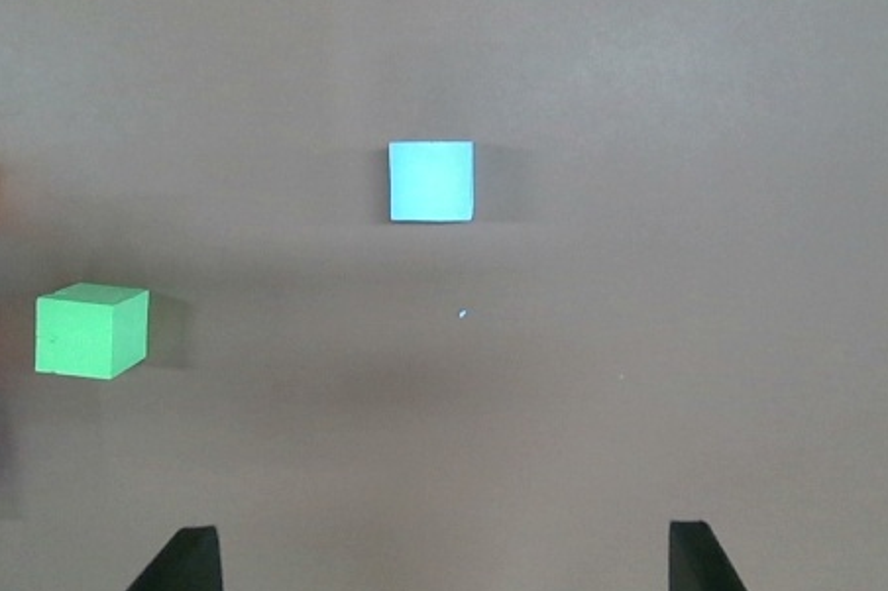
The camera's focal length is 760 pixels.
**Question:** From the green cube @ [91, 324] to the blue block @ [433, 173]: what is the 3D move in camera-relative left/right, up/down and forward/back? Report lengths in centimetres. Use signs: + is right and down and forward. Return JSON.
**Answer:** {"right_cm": 26.5, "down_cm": -11.4, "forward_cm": -1.6}

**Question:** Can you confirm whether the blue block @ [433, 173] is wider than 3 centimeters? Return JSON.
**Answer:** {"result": true}

